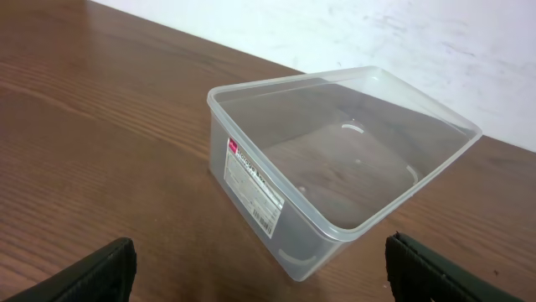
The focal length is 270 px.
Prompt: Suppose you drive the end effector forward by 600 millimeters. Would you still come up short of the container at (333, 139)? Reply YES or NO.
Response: NO

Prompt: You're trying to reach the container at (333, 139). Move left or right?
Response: right

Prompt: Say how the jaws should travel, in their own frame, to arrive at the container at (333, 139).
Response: right by 100 millimeters, down by 101 millimeters, forward by 325 millimeters

